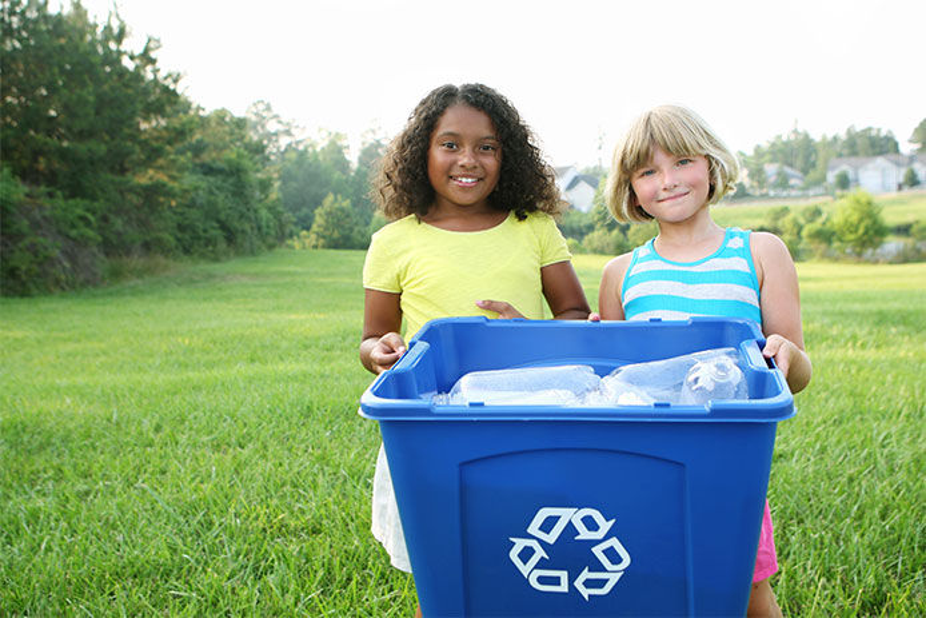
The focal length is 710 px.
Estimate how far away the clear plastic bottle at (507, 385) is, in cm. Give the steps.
Endpoints: (434, 396), (599, 395)
True size ≈ 30.9 cm
Size in pixels = √((599 - 434)² + (396 - 395)²) = 165 px
Depth = focal length × true size / size in pixels = 710 × 30.9 / 165 = 133.0 cm
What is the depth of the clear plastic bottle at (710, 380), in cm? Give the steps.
Endpoints: (681, 389), (747, 389)
True size ≈ 11.1 cm
Size in pixels = 747 - 681 = 66 px
Depth = focal length × true size / size in pixels = 710 × 11.1 / 66 = 119.4 cm
